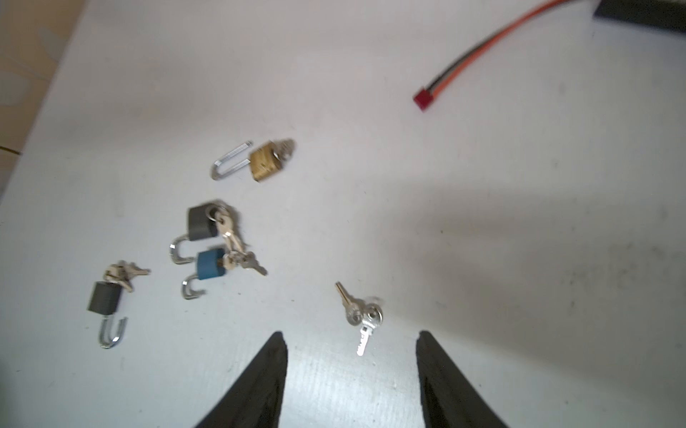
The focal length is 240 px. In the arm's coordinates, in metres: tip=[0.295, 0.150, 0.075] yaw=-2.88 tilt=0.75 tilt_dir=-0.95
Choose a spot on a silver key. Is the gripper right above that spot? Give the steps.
Silver key: pixel (372, 317)
Where the gripper would land: (384, 310)
Error right in the image ≈ -0.009 m
Error up in the image ≈ -0.005 m
Image right, in the arm's axes = (cos(yaw), sin(yaw)) = (cos(-2.88), sin(-2.88)) = (-0.966, -0.259)
Image up, in the arm's axes = (-sin(yaw), cos(yaw)) = (0.259, -0.966)
Move = error right · image right + error up · image up = -0.009 · (-0.966, -0.259) + (-0.005) · (0.259, -0.966) = (0.007, 0.007) m
Target = tip + move = (0.295, 0.150) + (0.007, 0.007) = (0.302, 0.157) m
Length of the move = √(0.007² + 0.007²) = 0.010 m
Lined up (within 0.02 m)? 0.010 < 0.02, so yes
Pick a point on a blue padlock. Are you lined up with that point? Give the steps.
Blue padlock: pixel (210, 268)
Where the gripper would land: (384, 310)
Error right in the image ≈ -0.157 m
Error up in the image ≈ 0.026 m
Image right, in the arm's axes = (cos(yaw), sin(yaw)) = (cos(-2.88), sin(-2.88)) = (-0.966, -0.259)
Image up, in the arm's axes = (-sin(yaw), cos(yaw)) = (0.259, -0.966)
Move = error right · image right + error up · image up = -0.157 · (-0.966, -0.259) + 0.026 · (0.259, -0.966) = (0.158, 0.016) m
Target = tip + move = (0.295, 0.150) + (0.158, 0.016) = (0.453, 0.166) m
Length of the move = √(0.158² + 0.016²) = 0.159 m
Lined up (within 0.02 m)? 0.159 ≥ 0.02, so no
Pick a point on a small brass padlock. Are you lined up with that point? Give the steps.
Small brass padlock: pixel (268, 158)
Where the gripper would land: (384, 310)
Error right in the image ≈ -0.104 m
Error up in the image ≈ 0.120 m
Image right, in the arm's axes = (cos(yaw), sin(yaw)) = (cos(-2.88), sin(-2.88)) = (-0.966, -0.259)
Image up, in the arm's axes = (-sin(yaw), cos(yaw)) = (0.259, -0.966)
Move = error right · image right + error up · image up = -0.104 · (-0.966, -0.259) + 0.120 · (0.259, -0.966) = (0.132, -0.089) m
Target = tip + move = (0.295, 0.150) + (0.132, -0.089) = (0.427, 0.061) m
Length of the move = √(0.132² + (-0.089)²) = 0.159 m
Lined up (within 0.02 m)? 0.159 ≥ 0.02, so no
